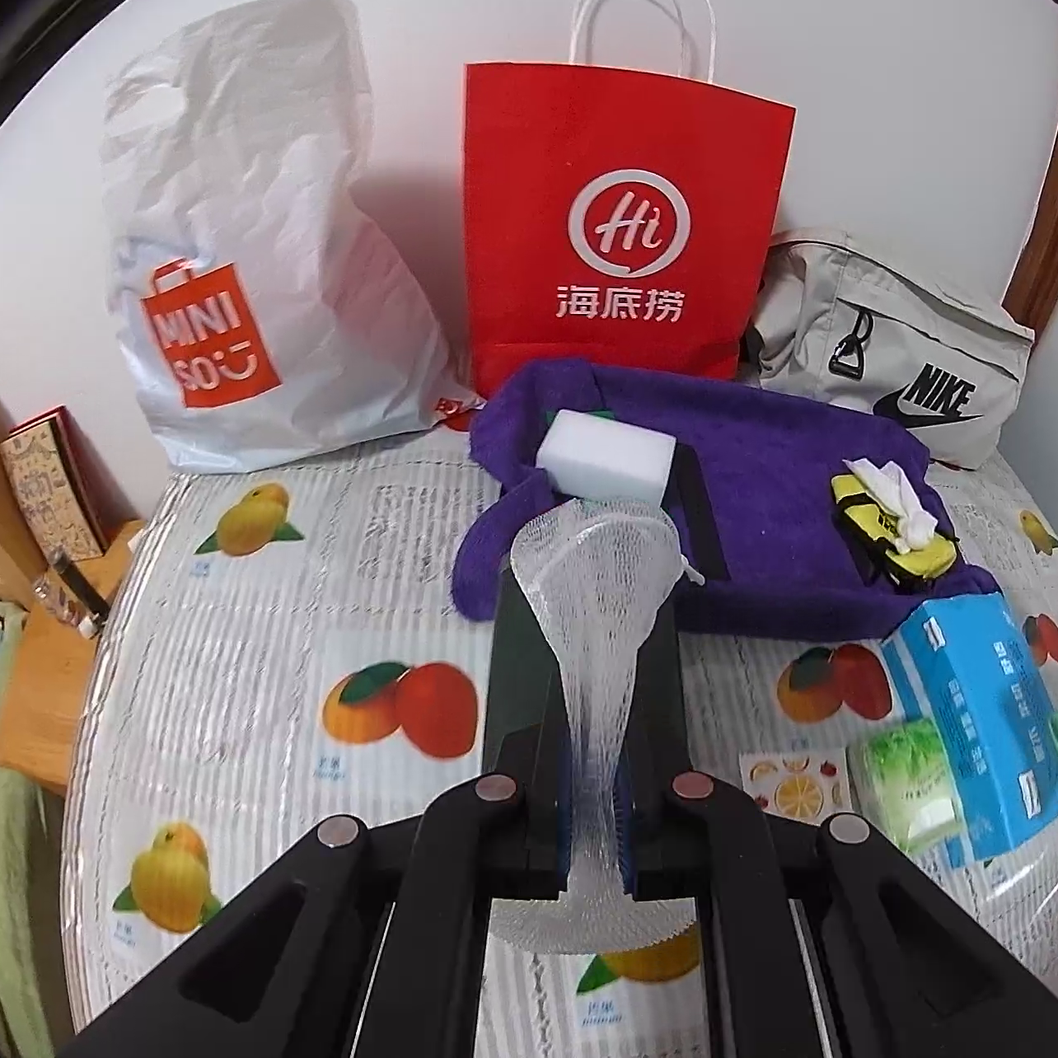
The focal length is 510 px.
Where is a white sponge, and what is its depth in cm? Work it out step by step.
Location: (606, 457)
Edge pixels: (541, 444), (668, 478)
Span in pixels = sqrt((668 - 541)^2 + (478 - 444)^2) = 131 px
Real span: about 8.0 cm
Depth = focal length * real span / span in pixels = 510 * 8.0 / 131 = 31.1 cm
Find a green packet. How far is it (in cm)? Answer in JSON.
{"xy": [910, 770], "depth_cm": 21.3}
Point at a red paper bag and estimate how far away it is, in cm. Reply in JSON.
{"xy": [622, 227], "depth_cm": 29.5}
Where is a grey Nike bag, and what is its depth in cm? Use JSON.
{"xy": [894, 358], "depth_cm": 36.0}
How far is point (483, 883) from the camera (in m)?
0.062
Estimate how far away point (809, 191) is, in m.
0.375
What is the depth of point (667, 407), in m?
0.395
